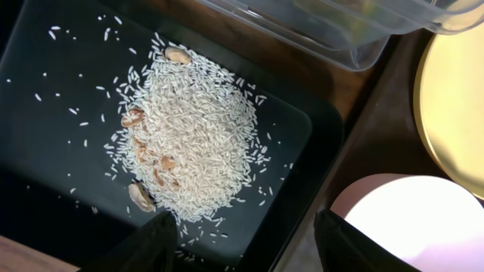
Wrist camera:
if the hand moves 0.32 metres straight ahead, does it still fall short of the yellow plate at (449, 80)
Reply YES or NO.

NO

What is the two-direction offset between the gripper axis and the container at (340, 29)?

0.073 metres right, then 0.064 metres up

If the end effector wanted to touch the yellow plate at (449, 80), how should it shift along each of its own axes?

0.172 metres right, then 0.025 metres up, then 0.133 metres forward

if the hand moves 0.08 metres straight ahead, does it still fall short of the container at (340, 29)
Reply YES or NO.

YES

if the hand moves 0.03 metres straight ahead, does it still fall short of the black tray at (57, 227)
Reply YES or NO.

YES

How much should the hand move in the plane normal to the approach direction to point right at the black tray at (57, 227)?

0.147 metres left, then 0.078 metres down

